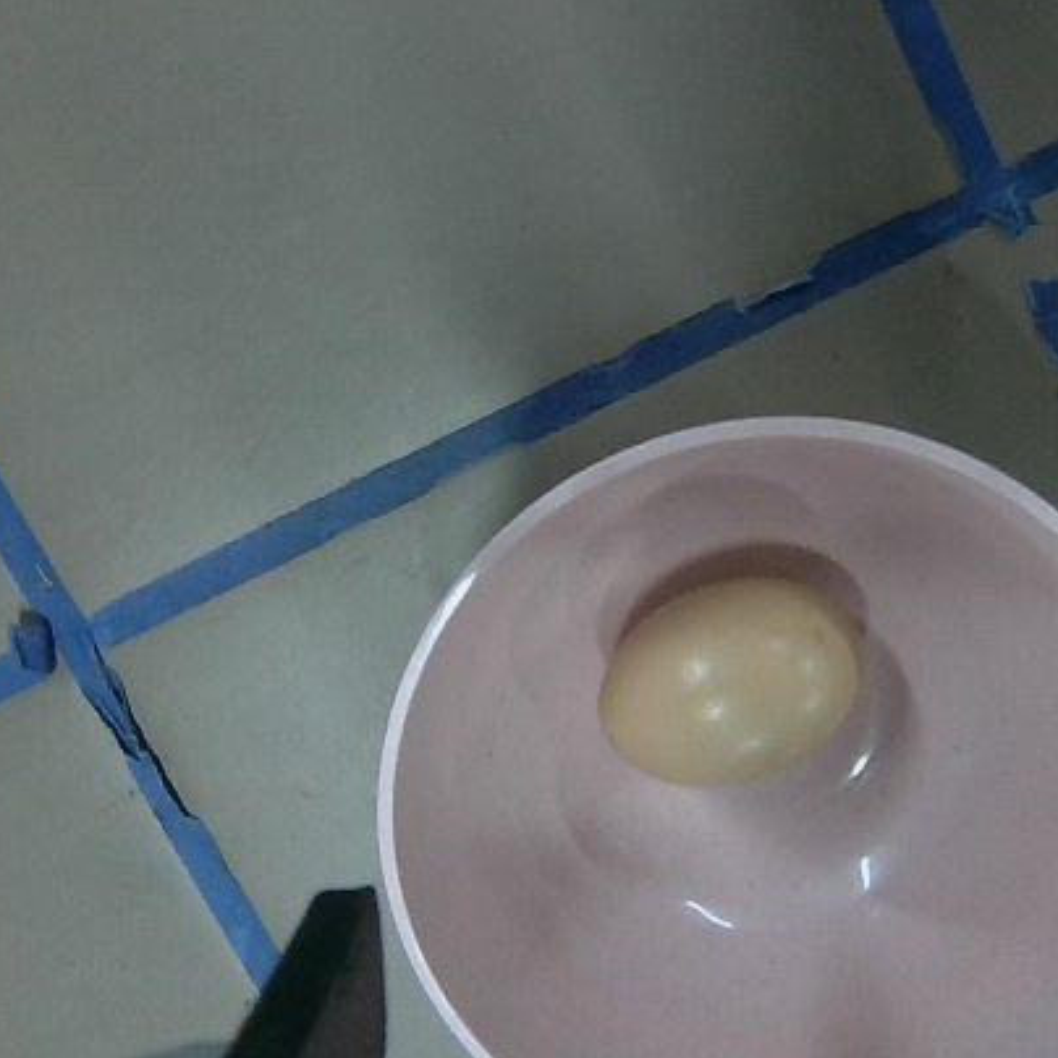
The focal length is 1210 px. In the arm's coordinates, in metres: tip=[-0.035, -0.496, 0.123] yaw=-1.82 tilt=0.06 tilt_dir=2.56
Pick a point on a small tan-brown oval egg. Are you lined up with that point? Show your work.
Small tan-brown oval egg: at (734, 679)
Going straight down, the gripper lands at: (716, 695)
Offset right in the picture ~ 0.003 m
Offset up in the picture ~ 0.003 m
Picture right, in the arm's axes = (cos(yaw), sin(yaw)) = (cos(-1.82), sin(-1.82)) = (-0.247, -0.969)
Picture up, in the arm's axes = (-sin(yaw), cos(yaw)) = (0.969, -0.247)
Move = offset right * picture right + offset up * picture up = 0.003 * (-0.247, -0.969) + 0.003 * (0.969, -0.247) = (0.002, -0.004) m
Target = tip + move = (-0.035, -0.496) + (0.002, -0.004) = (-0.033, -0.500) m
Length of the move = sqrt(0.002**2 + (-0.004)**2) = 0.004 m
Lined up (within 0.02 m)? 0.004 < 0.02, so yes
